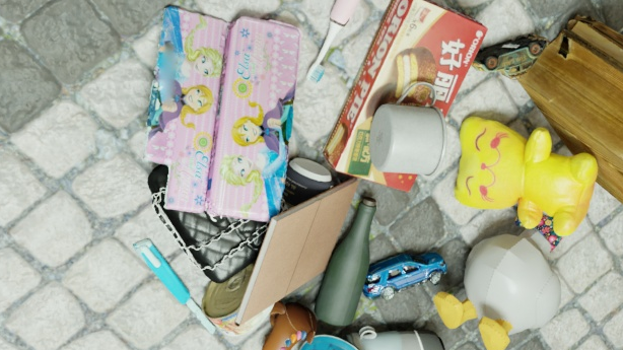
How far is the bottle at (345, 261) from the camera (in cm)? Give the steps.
Edges: (367, 196), (329, 327)
Real size: about 17.9 cm
Size in pixels = sqrt((367 - 329)^2 + (327 - 196)^2) = 136 px
Focal length: about 930 px
Depth = focal length * real size / size in pixels = 930 * 17.9 / 136 = 122.4 cm
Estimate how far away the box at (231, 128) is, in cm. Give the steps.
Edges: (240, 16), (214, 216)
Real size: about 22.5 cm
Size in pixels = sqrt((240 - 214)^2 + (216 - 16)^2) = 202 px
Depth = focal length * real size / size in pixels = 930 * 22.5 / 202 = 103.6 cm
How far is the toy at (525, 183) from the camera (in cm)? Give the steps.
Edges: (458, 160), (592, 192)
Real size: about 18.0 cm
Size in pixels = sqrt((592 - 458)^2 + (192 - 160)^2) = 138 px
Depth = focal length * real size / size in pixels = 930 * 18.0 / 138 = 121.3 cm
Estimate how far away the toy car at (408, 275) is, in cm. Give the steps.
Edges: (363, 289), (446, 264)
Real size: about 11.9 cm
Size in pixels = sqrt((446 - 363)^2 + (289 - 264)^2) = 87 px
Depth = focal length * real size / size in pixels = 930 * 11.9 / 87 = 127.2 cm
